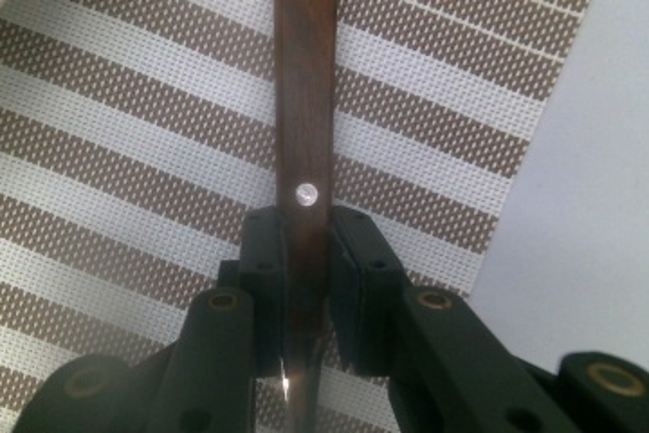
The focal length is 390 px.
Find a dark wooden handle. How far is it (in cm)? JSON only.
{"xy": [303, 20], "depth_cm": 8.3}
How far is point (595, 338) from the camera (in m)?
0.11
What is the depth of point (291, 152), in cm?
8.5
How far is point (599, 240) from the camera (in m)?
0.11
